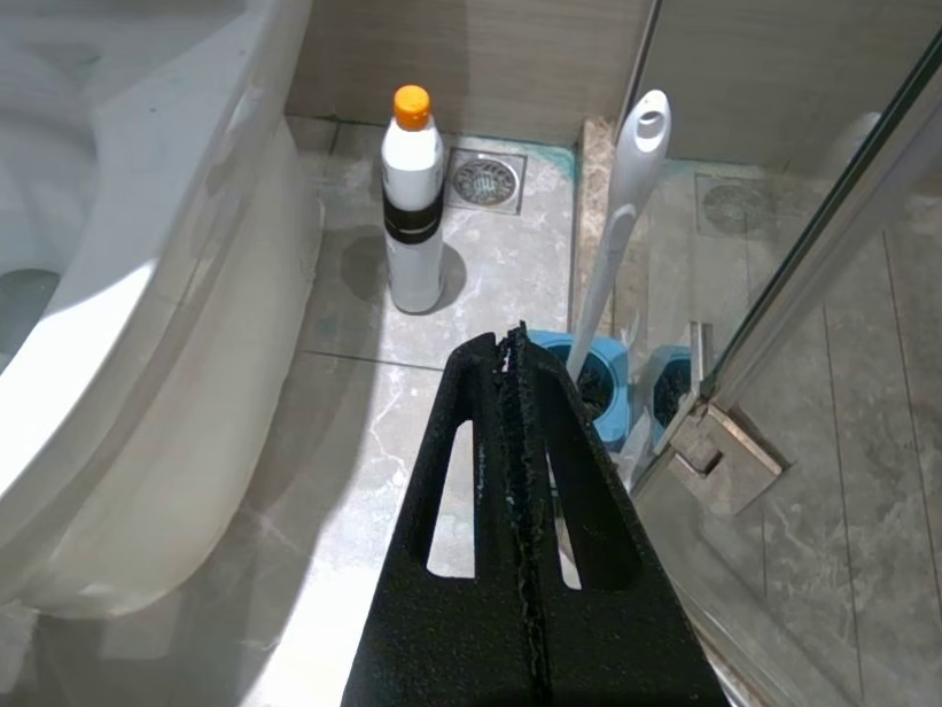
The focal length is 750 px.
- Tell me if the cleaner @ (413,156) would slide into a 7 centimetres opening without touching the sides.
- yes
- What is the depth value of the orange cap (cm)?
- roughly 62.6 centimetres
